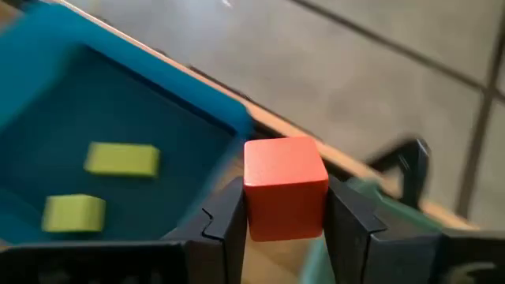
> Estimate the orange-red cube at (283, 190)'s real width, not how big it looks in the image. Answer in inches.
1.1 inches
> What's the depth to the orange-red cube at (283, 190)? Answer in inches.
3.4 inches
